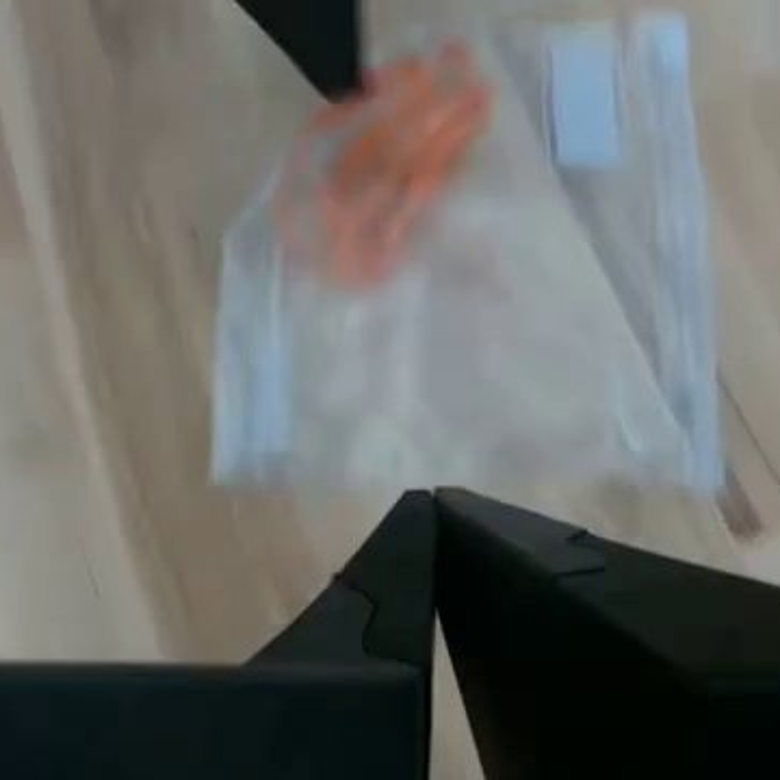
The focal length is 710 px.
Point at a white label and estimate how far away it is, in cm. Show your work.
Position in the image: (586, 115)
Endpoints: (550, 99), (615, 95)
Size in the image = √((615 − 550)² + (99 − 95)²) = 65 px
Physical size ≈ 2.2 cm
Depth = focal length × physical size ÷ size in the image = 710 × 2.2 ÷ 65 = 24.0 cm
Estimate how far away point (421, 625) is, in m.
0.066
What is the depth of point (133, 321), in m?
0.232
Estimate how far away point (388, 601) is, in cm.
7.0
